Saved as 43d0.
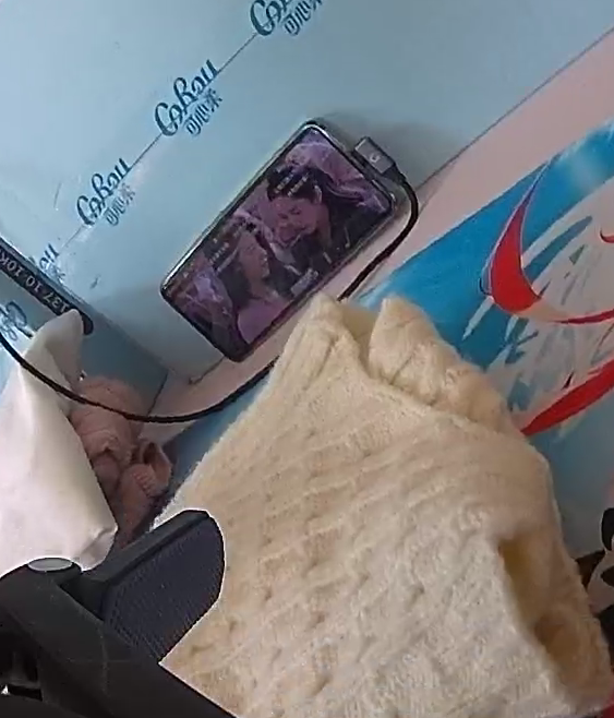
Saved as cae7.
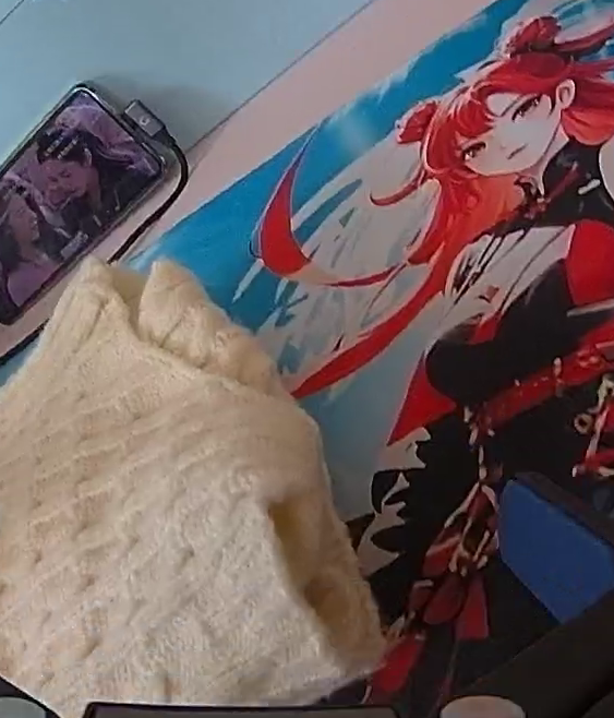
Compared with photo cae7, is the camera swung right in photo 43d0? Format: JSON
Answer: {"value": "no"}
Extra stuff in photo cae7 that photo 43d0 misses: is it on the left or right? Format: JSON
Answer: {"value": "right"}
